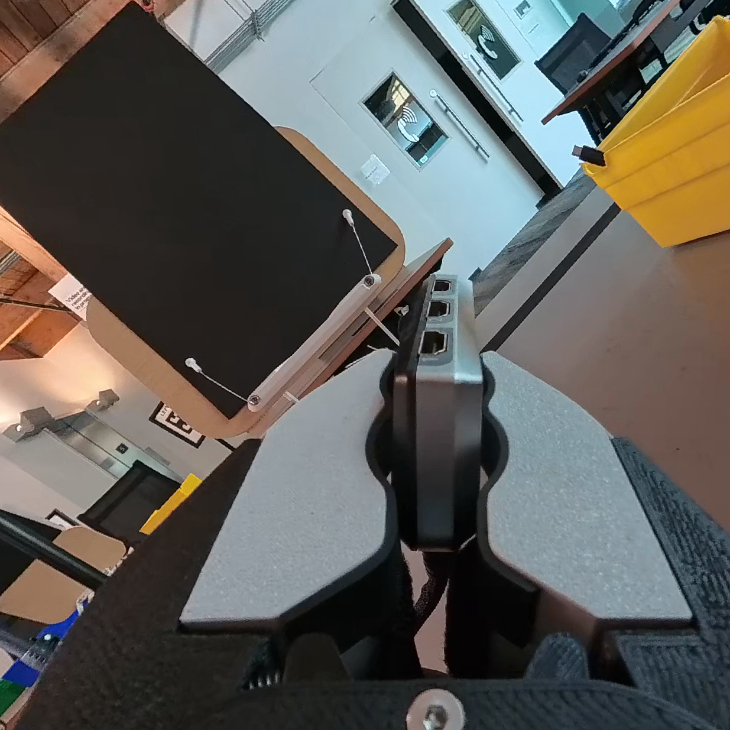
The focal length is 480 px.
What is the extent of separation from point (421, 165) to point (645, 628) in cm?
524.3

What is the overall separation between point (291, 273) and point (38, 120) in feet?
1.151

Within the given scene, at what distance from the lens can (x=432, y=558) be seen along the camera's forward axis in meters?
0.107

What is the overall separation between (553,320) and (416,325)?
417 millimetres

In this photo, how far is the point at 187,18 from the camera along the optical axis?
4551 millimetres

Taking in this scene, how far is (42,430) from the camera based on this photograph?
5315 millimetres

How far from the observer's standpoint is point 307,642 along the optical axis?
59mm

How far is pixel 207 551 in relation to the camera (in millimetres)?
75

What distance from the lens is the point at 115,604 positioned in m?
0.069

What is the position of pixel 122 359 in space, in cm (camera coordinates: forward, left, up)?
(60.4, 27.0, 0.3)

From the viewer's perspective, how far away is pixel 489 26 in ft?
15.824

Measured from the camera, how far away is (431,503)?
0.093m

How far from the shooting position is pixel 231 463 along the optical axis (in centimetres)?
9.2

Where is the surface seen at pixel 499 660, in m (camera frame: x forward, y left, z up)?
(0.115, -0.036, -0.077)

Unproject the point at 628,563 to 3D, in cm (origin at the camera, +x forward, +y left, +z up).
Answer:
(6.2, -3.9, -2.9)

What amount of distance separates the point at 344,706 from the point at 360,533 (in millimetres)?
27
